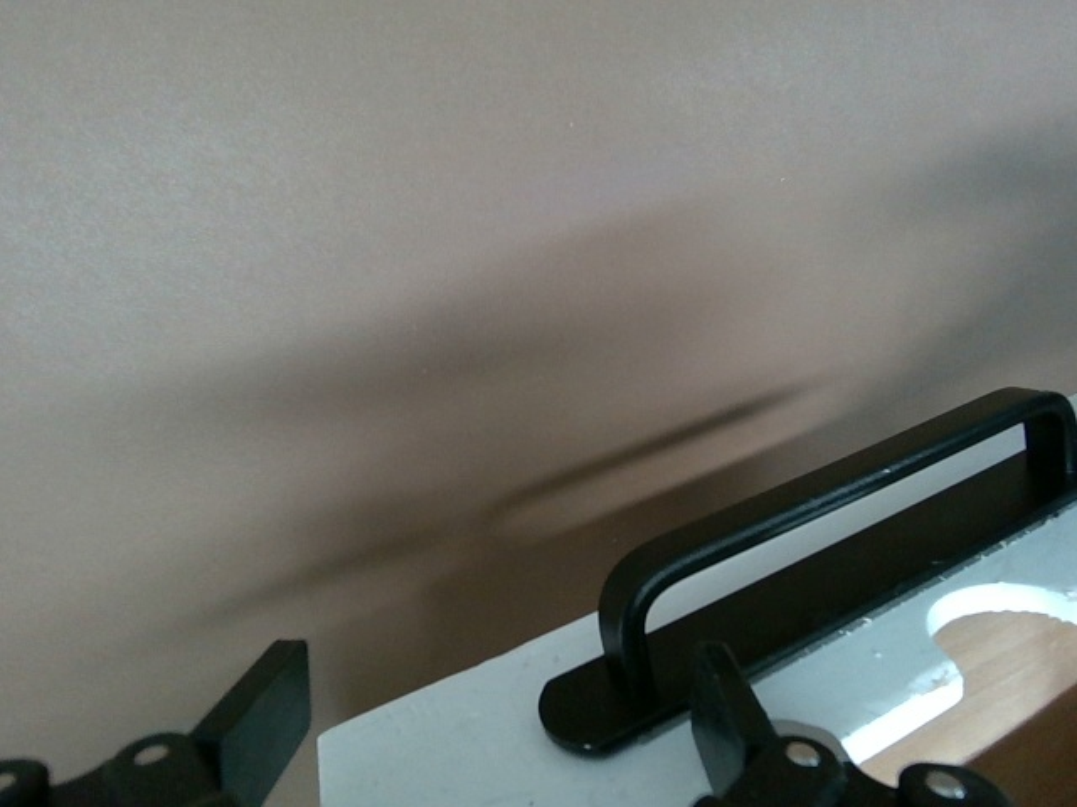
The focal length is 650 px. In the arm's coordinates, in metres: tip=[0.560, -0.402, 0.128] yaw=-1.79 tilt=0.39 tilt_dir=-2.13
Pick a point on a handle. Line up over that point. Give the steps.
Handle: pixel (727, 533)
Going straight down, the gripper lands at: (406, 490)
Error right in the image ≈ 0.060 m
Error up in the image ≈ 0.027 m (measured in the arm's xy plane; from this camera angle, the point appears below the landing spot)
Image right, in the arm's axes = (cos(yaw), sin(yaw)) = (cos(-1.79), sin(-1.79)) = (-0.217, -0.976)
Image up, in the arm's axes = (-sin(yaw), cos(yaw)) = (0.976, -0.217)
Move = error right × image right + error up × image up = 0.060 × (-0.217, -0.976) + 0.027 × (0.976, -0.217) = (0.013, -0.064) m
New position = tip + move = (0.560, -0.402) + (0.013, -0.064) = (0.573, -0.466) m
Distance to move = √(0.013² + (-0.064)²) = 0.065 m
Lined up before moving (within 0.02 m)? 0.065 ≥ 0.02, so no
